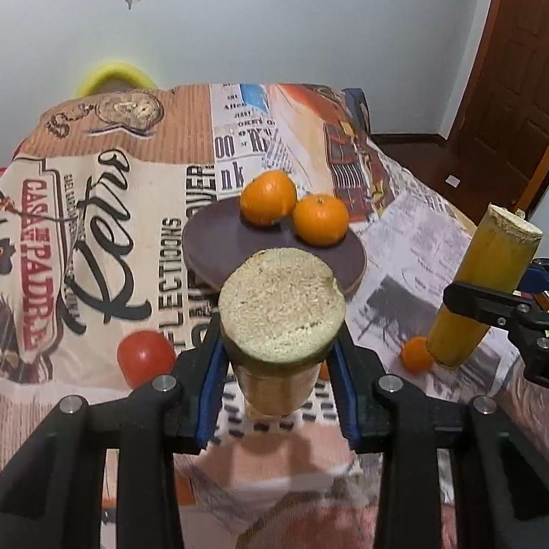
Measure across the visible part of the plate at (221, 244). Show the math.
Physical size ~ 19.3 cm
Edge pixels: (182, 242), (365, 253)
Apparent size = sqrt((365 - 182)**2 + (253 - 242)**2) = 183 px
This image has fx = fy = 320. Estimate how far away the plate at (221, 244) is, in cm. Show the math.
Distance = focal length * physical size / apparent size = 320 * 19.3 / 183 = 33.7 cm
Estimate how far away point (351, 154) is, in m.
0.52
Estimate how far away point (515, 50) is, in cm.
127.7
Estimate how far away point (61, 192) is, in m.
0.35
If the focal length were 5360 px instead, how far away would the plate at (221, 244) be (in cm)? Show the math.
Distance = focal length * physical size / apparent size = 5360 * 19.3 / 183 = 565.3 cm
